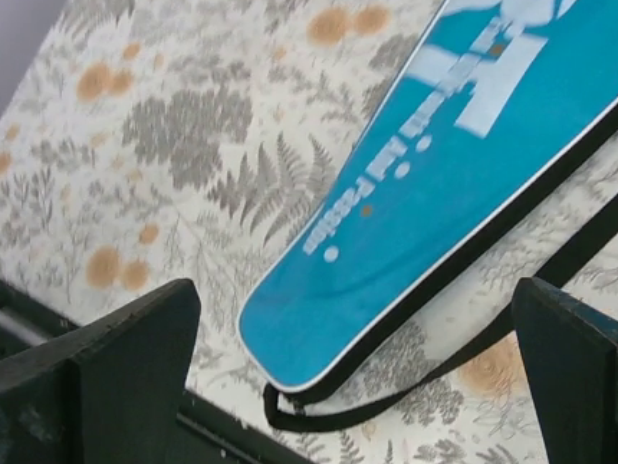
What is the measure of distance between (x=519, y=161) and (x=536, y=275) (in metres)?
0.076

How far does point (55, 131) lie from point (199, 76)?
0.186 metres

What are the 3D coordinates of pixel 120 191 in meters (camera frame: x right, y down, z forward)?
(-0.181, -0.039, 0.559)

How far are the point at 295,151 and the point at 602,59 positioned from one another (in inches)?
9.73

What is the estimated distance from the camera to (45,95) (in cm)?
66.0

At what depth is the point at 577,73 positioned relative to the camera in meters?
0.358

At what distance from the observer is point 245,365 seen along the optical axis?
1.454 ft

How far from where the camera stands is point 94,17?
667mm

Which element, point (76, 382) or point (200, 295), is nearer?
point (76, 382)

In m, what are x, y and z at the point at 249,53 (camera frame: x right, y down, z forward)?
(-0.056, -0.170, 0.541)

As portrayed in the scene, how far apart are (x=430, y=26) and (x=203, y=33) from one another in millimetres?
250

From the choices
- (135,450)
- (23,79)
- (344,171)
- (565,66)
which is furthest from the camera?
(23,79)

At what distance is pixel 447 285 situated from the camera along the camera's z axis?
1.216 feet

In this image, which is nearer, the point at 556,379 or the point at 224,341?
the point at 556,379

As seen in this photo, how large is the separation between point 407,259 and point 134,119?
0.349 metres

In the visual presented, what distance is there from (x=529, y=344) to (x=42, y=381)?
106 mm

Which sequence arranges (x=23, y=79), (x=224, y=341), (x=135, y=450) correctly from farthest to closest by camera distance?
(x=23, y=79) > (x=224, y=341) > (x=135, y=450)

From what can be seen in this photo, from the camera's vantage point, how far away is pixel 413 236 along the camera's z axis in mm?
371

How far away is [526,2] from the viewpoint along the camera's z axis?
0.397m

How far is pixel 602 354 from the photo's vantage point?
9.3cm

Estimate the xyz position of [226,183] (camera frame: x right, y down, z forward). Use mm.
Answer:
(-72, -43, 506)

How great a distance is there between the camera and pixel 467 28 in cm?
41.9
